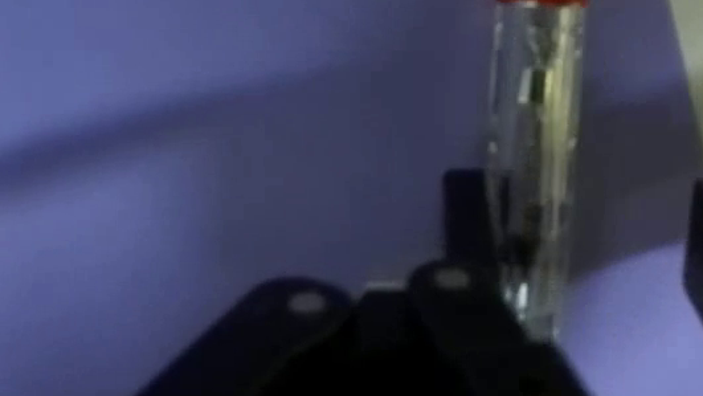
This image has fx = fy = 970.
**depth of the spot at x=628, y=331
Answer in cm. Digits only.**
18.8

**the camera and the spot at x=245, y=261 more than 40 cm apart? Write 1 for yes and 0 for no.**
0

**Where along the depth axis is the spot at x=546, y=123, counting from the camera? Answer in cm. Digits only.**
15.9

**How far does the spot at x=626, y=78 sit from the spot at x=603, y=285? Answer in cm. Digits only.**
4.0

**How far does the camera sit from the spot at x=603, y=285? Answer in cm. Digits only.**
18.5

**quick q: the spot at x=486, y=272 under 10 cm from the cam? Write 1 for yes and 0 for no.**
0

